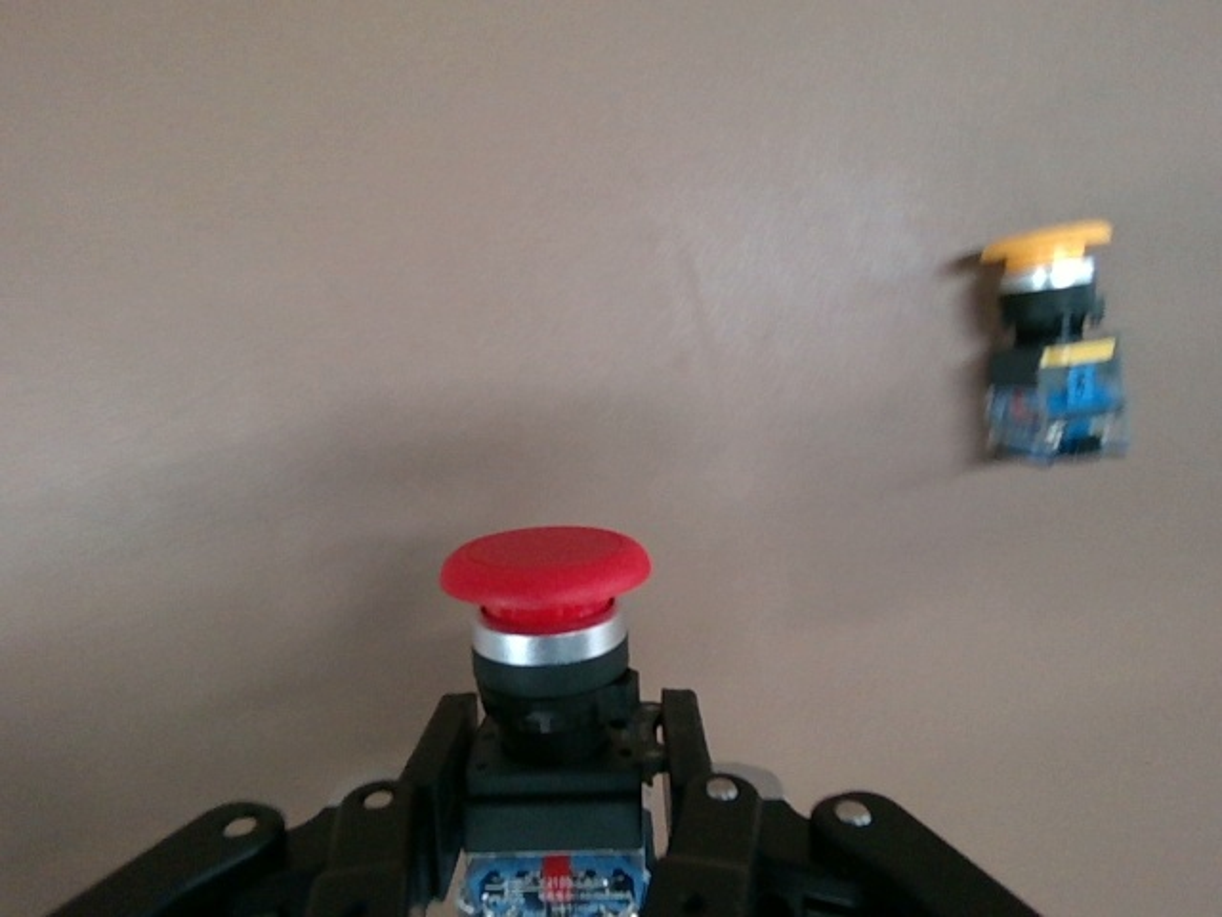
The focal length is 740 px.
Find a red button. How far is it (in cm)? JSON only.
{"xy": [541, 581], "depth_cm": 13.4}
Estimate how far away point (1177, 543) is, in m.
0.287
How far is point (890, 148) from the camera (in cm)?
26.4
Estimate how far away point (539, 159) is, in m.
0.260
